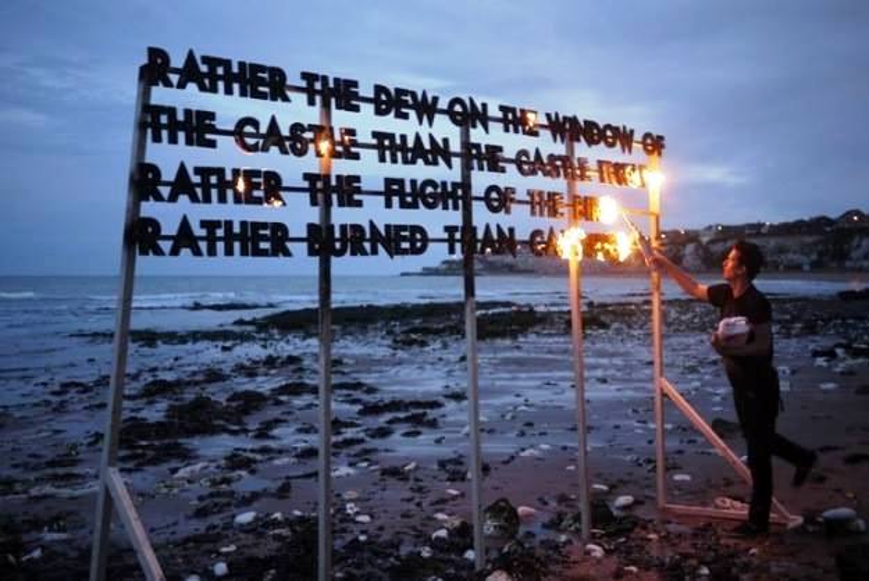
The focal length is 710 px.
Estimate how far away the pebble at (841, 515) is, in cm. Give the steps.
Opposite edges: (820, 516), (856, 513)
Real size ≈ 30.8 cm
Apparent size = √((856 − 820)² + (516 − 513)²) = 36 px
Depth = focal length × real size ÷ apparent size = 710 × 30.8 ÷ 36 = 607.4 cm
